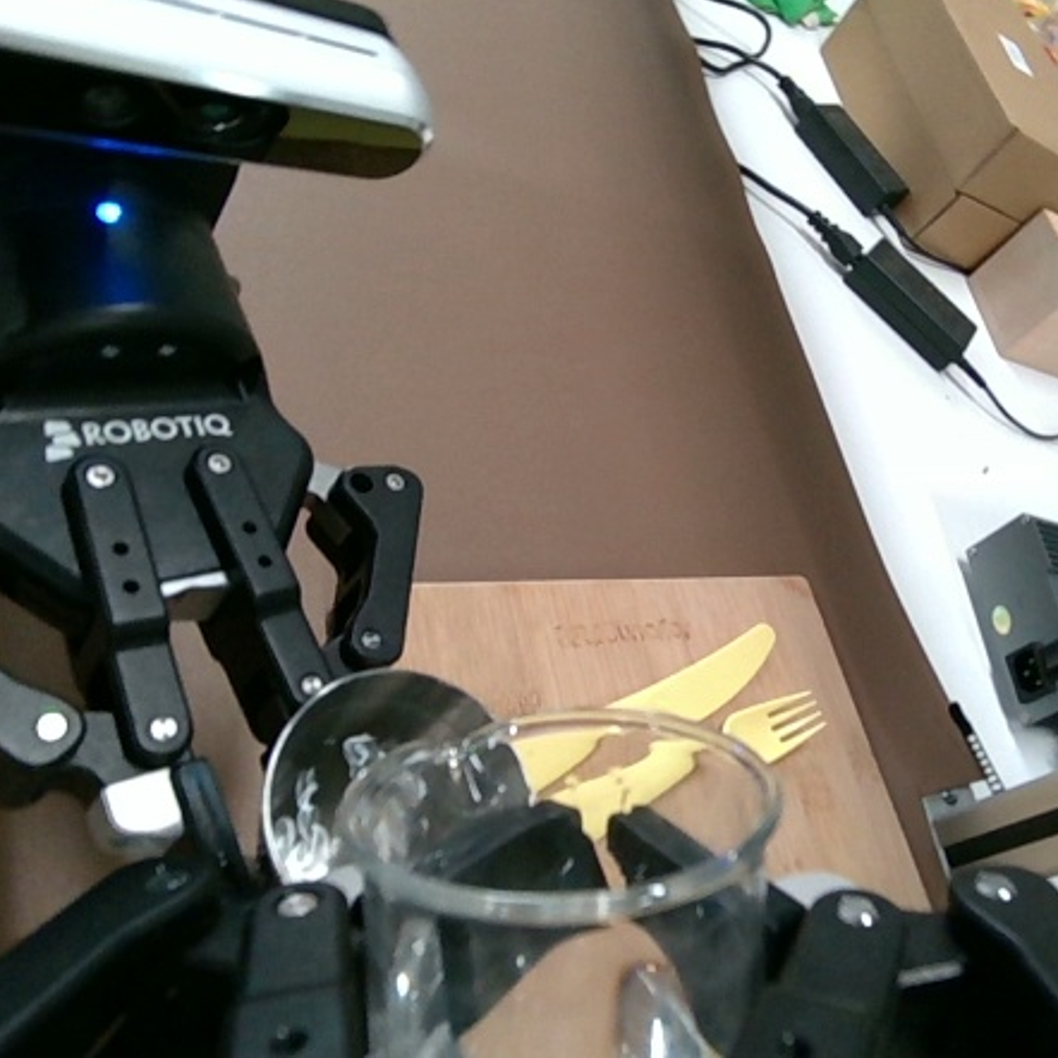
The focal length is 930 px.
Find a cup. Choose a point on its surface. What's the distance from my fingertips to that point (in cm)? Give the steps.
Where the fingertips would meet: pixel (605, 825), depth ≈ 16.4 cm
Cup: pixel (520, 937), depth ≈ 10.0 cm
Ahead = object depth - fingertip depth = 10.0 - 16.4 = -6.4 cm
Right of the fingertips ≈ -0.5 cm
Down from the fingertips ≈ -1.1 cm
Straight-line distance = √(ahead² + right² + down²) = √((-6.4)² + (-0.5)² + (-1.1)²) = 6.5 cm
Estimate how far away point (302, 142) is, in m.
0.191
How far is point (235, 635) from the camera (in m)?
0.192
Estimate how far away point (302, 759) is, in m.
0.156
